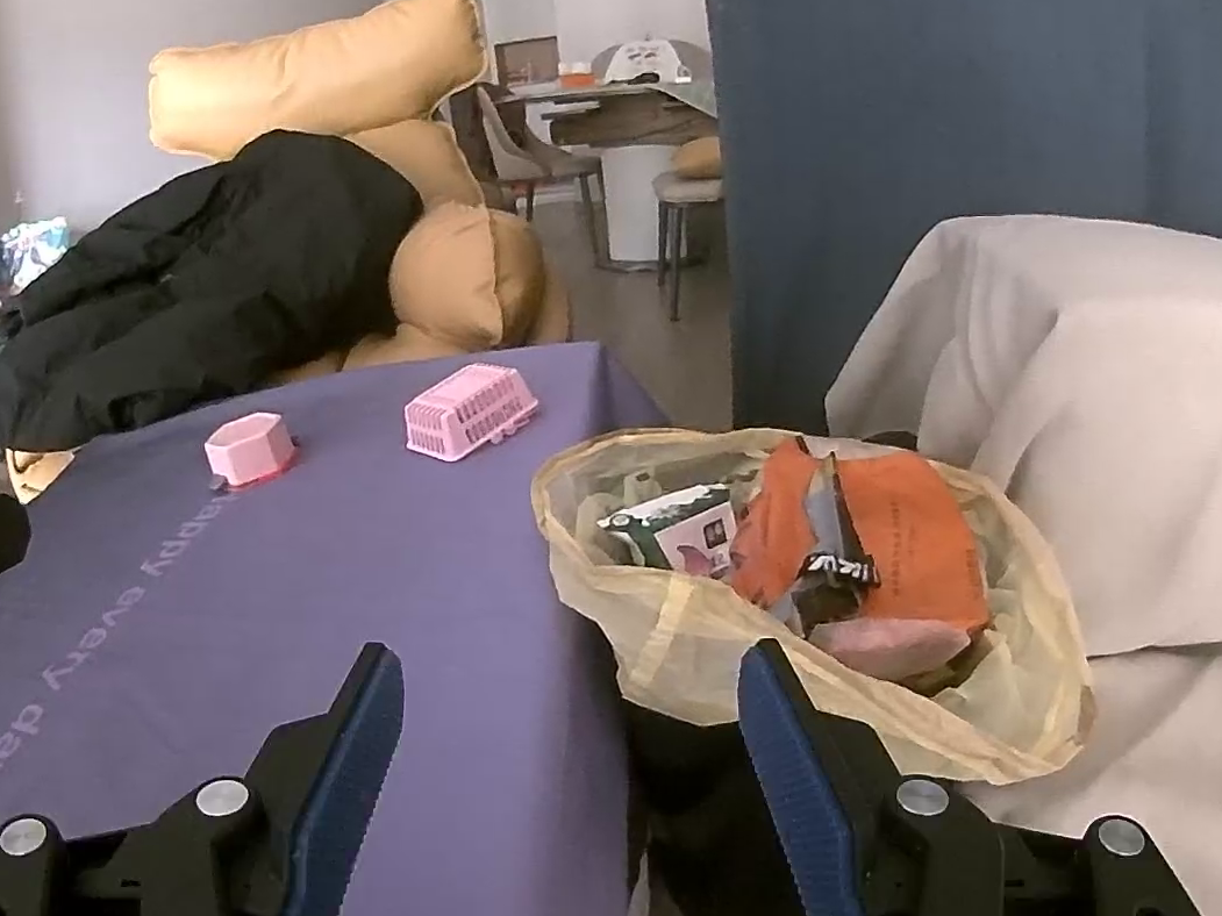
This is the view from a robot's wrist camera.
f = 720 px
If we cropped this photo down to only its left half, would the part of the trash bag @ (1010, 716) still be in it?
=> No
Suppose the trash bag @ (1010, 716) gets nudged to the left in the picture; would it end up more centred?
=> Yes
